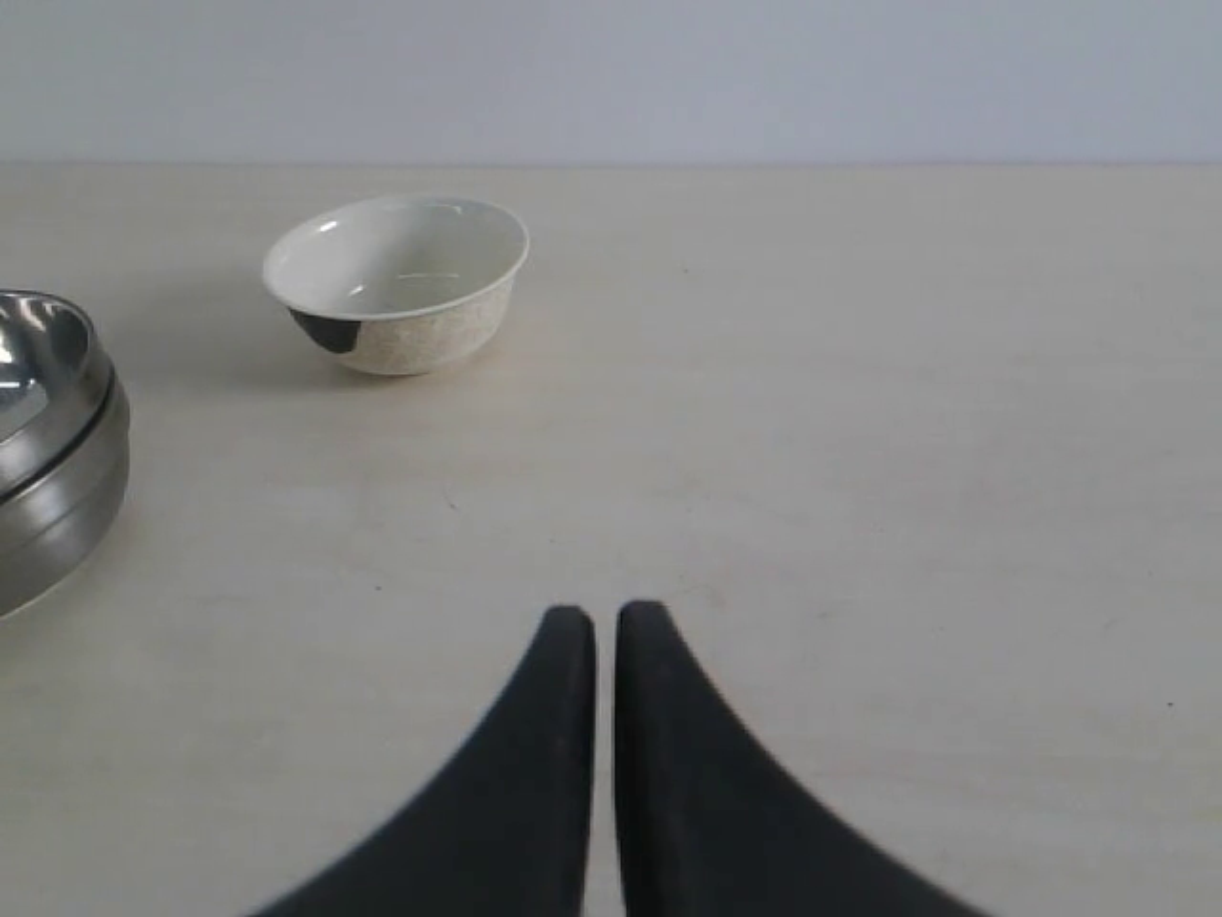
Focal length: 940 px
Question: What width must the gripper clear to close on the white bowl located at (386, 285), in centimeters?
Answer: For the white bowl located at (386, 285), the width is 11.2 centimetres.

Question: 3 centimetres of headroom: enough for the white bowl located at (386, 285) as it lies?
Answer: Nope

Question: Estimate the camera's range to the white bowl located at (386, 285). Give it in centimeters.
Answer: The camera sees the white bowl located at (386, 285) at a depth of 50.1 centimetres.

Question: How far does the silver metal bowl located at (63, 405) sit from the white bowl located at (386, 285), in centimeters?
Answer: The distance of the white bowl located at (386, 285) from the silver metal bowl located at (63, 405) is about 20.3 centimetres.

